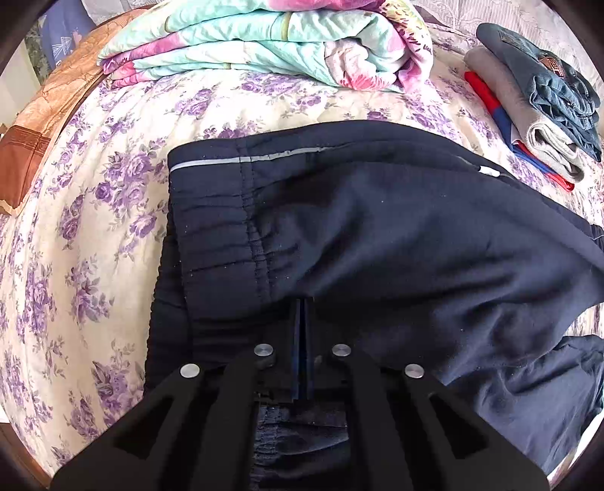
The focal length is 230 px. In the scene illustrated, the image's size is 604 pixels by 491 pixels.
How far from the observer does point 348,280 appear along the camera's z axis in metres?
0.107

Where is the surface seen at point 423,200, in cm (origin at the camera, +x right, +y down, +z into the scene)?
(6.7, -2.6, 11.2)

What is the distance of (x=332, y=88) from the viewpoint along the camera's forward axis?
17.2 cm

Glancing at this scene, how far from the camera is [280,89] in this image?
0.556 feet

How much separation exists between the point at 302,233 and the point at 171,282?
7.2 cm

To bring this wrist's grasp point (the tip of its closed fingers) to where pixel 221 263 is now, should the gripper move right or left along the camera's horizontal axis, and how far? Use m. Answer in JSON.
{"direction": "left", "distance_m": 0.036}

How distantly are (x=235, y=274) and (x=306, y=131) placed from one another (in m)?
0.090

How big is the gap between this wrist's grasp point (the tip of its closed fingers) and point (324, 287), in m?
0.032

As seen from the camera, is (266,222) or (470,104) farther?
(470,104)

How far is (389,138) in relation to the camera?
0.421 feet

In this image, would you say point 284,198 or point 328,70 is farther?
point 328,70

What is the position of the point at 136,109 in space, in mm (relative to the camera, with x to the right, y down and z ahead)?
(-171, -144, 163)

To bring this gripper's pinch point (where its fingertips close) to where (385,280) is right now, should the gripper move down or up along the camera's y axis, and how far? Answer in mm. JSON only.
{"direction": "up", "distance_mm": 19}

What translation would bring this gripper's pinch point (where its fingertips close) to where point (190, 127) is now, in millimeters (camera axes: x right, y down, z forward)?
(-87, -130, 20)

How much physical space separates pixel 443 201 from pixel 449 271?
0.040 m

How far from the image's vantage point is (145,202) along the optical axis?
0.128 meters

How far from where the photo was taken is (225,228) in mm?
107

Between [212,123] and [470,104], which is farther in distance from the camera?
[470,104]

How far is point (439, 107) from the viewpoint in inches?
6.99

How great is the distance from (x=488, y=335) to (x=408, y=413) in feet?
0.310

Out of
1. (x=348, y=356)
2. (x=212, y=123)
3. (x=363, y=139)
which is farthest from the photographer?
(x=212, y=123)

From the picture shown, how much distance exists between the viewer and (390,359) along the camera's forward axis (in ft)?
0.307

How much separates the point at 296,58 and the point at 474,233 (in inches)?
8.03

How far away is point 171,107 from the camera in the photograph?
16.1 cm

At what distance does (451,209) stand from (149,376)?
0.622 feet

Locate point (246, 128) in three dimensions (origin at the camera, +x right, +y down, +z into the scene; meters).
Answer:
(-0.039, -0.086, 0.150)

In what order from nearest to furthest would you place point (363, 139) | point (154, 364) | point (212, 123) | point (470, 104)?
1. point (154, 364)
2. point (363, 139)
3. point (212, 123)
4. point (470, 104)
